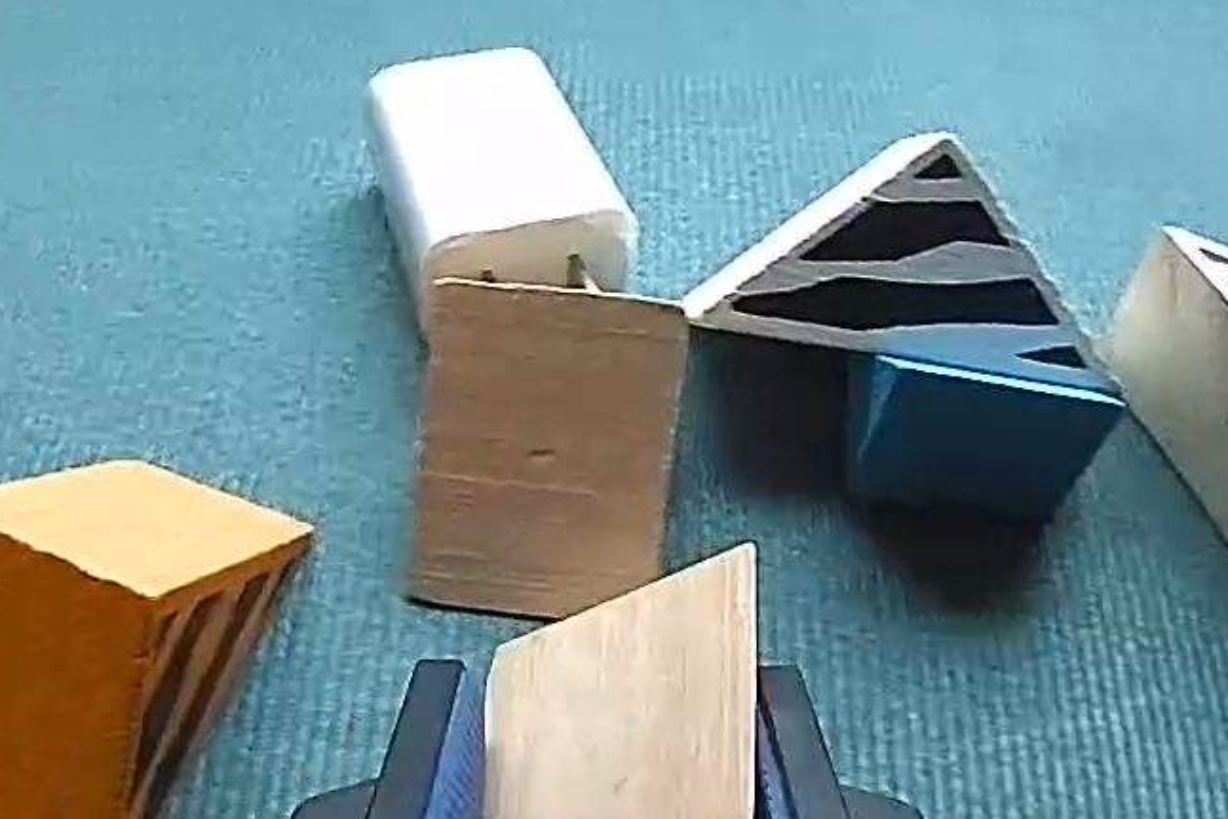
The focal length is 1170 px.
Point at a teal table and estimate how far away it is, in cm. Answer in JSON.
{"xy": [27, 56], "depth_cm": 21.0}
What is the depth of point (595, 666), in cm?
11.9
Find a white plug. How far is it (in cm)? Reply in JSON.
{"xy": [493, 160], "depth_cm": 15.9}
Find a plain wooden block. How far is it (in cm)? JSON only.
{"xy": [550, 436], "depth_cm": 13.5}
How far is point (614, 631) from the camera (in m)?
0.119
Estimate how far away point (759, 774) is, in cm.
10.2
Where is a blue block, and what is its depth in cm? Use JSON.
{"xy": [978, 417], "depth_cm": 13.6}
